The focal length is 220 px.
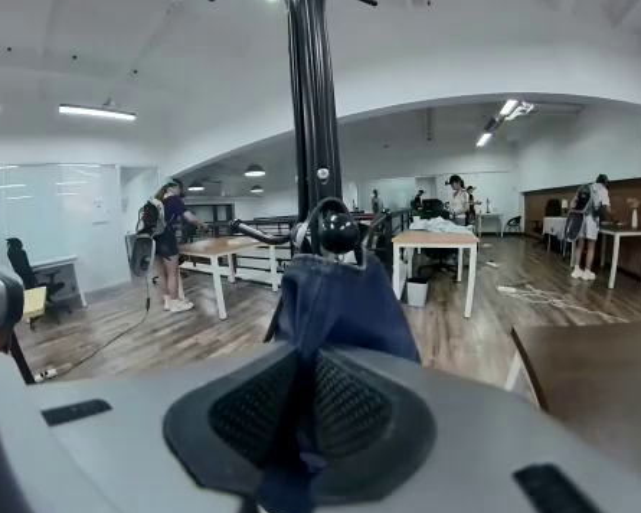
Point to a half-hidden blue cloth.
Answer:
(343, 304)

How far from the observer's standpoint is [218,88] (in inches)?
106.89

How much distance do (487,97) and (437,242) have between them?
1582 mm

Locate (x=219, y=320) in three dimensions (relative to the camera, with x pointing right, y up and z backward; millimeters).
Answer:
(-1079, -712, -2179)

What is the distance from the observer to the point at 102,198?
2903 millimetres

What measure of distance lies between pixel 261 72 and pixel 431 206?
2997 mm

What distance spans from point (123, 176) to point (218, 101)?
9.024 feet

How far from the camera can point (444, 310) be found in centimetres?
207.9

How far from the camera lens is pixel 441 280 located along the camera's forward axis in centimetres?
286.0

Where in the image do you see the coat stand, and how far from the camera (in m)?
(310, 90), 0.199 m

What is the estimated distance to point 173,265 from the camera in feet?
7.375

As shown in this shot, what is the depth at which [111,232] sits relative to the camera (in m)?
3.122

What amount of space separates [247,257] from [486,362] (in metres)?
3.632

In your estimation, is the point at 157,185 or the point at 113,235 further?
the point at 157,185

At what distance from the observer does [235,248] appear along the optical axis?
7.364 ft

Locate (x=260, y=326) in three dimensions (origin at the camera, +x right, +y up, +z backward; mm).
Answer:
(-589, -699, -2061)

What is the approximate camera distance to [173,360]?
1.484 metres

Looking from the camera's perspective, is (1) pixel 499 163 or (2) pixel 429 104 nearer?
(2) pixel 429 104

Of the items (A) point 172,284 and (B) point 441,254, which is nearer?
(A) point 172,284
